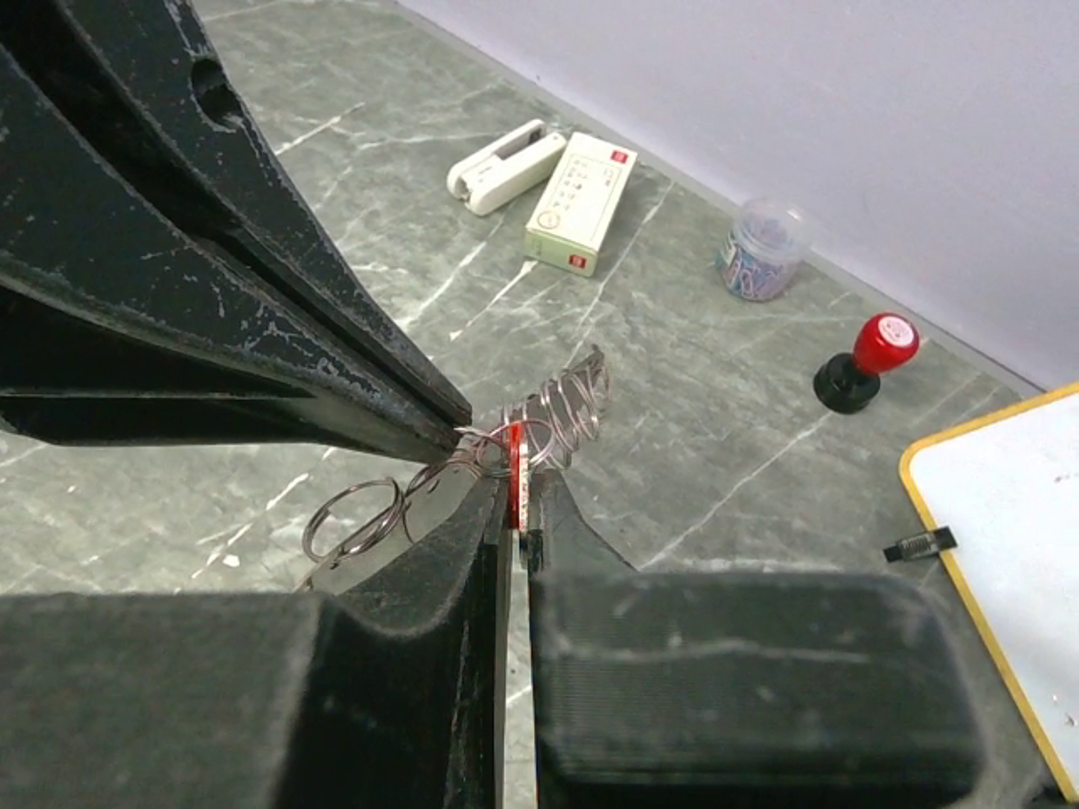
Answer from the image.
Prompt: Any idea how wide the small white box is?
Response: 5.5 centimetres.

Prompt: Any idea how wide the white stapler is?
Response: 4.5 centimetres.

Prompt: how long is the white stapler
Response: 10.1 centimetres.

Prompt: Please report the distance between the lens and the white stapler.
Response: 52.1 centimetres.

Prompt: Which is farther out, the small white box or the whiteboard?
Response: The small white box.

